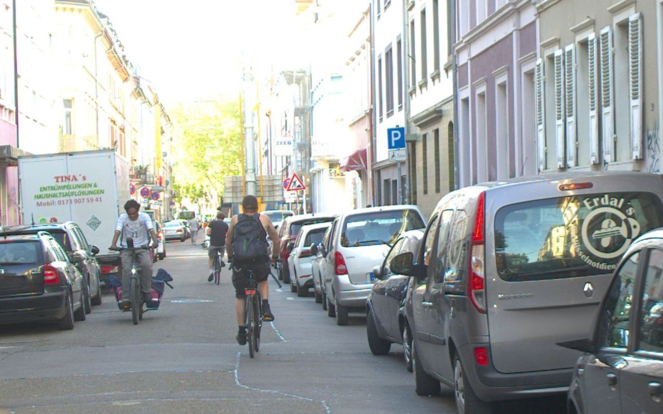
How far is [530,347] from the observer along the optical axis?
12367mm

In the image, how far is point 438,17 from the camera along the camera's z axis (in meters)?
48.0

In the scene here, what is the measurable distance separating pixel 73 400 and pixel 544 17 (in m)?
18.1

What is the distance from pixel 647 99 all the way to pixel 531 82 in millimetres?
8329

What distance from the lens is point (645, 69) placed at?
79.6ft

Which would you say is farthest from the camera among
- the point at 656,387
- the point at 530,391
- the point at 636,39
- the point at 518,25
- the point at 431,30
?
the point at 431,30

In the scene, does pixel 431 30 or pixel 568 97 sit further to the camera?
pixel 431 30

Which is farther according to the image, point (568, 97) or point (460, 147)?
point (460, 147)

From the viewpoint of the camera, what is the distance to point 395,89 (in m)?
60.8

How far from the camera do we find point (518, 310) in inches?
487

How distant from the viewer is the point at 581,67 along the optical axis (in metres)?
28.0

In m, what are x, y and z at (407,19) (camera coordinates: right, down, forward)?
(2.34, -5.66, 55.24)

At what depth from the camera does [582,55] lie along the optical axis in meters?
27.9

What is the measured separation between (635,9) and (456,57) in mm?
20422

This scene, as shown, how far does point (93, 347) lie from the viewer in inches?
855

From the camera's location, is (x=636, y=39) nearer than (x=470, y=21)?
Yes

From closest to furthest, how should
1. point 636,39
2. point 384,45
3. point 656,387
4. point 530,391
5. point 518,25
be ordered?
point 656,387 → point 530,391 → point 636,39 → point 518,25 → point 384,45

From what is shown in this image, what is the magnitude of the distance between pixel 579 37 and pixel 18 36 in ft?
97.2

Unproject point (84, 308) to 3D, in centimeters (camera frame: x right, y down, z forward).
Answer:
(-357, 146, 2601)

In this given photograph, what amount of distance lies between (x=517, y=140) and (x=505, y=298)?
22.6m

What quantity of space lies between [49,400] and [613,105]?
12336mm

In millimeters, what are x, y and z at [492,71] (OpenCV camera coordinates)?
(3344, -2795, 37607)

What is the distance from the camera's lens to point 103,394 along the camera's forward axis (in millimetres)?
15675
